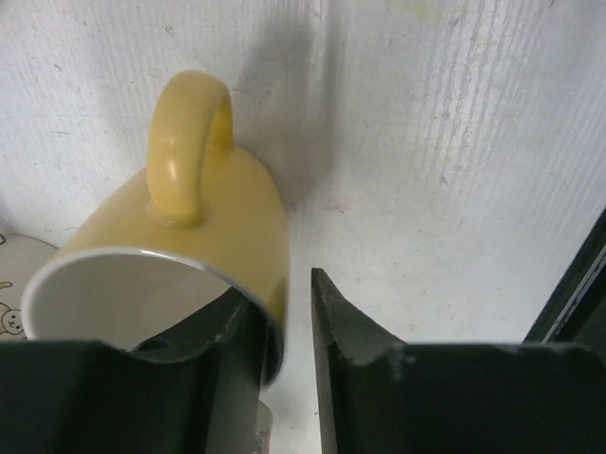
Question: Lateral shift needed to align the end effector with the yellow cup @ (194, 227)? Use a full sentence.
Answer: The arm's lateral step to align the jaws with the yellow cup @ (194, 227) is 2.6 cm to the left.

